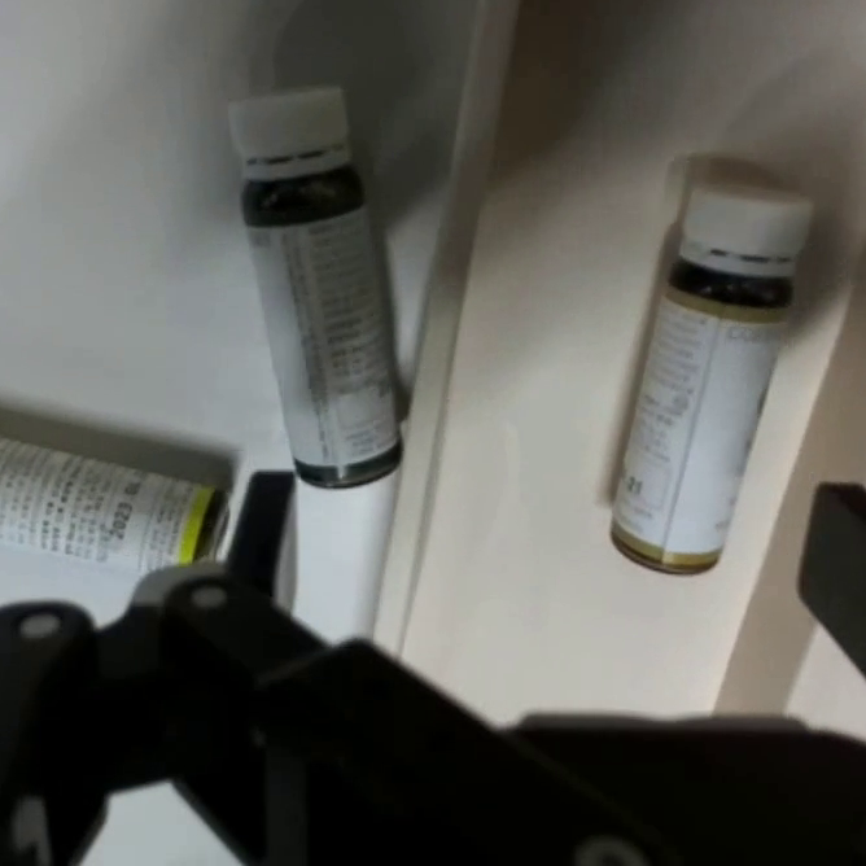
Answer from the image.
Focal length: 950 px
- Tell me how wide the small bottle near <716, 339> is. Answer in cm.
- 2.3 centimeters.
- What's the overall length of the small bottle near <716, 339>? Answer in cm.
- 7.9 centimeters.
